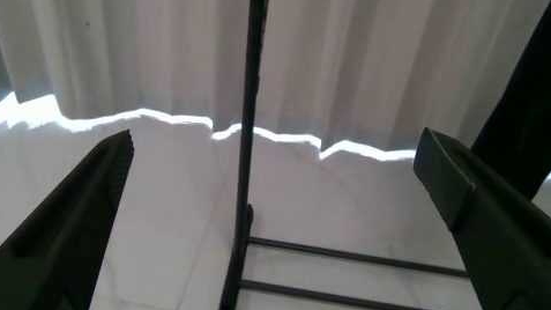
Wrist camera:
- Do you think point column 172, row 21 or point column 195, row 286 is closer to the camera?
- Point column 195, row 286
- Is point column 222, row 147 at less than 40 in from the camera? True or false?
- False
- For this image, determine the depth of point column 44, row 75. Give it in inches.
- 47.1 in
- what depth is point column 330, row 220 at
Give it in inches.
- 43.7 in
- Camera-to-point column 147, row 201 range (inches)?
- 40.1 in
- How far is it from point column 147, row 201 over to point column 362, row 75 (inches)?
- 30.3 in
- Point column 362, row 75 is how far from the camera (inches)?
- 48.3 in
